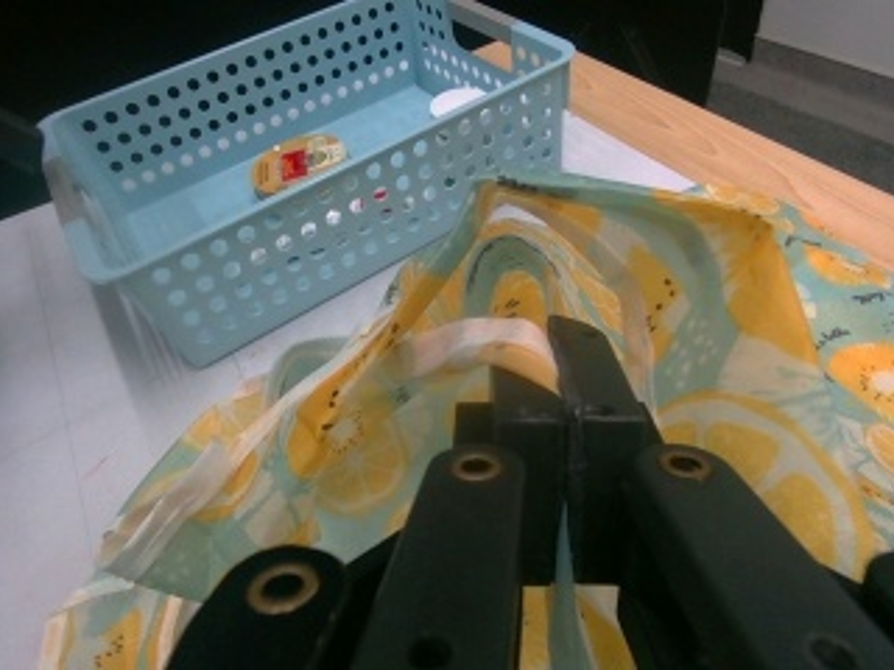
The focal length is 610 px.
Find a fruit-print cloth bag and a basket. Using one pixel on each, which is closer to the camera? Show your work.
Fruit-print cloth bag: at (889, 417), depth: about 26.4 cm
Basket: at (224, 258), depth: about 30.4 cm
Depths: 26.4 < 30.4
Answer: fruit-print cloth bag
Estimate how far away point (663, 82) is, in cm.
139.5
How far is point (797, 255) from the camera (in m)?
0.328
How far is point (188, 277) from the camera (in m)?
0.298
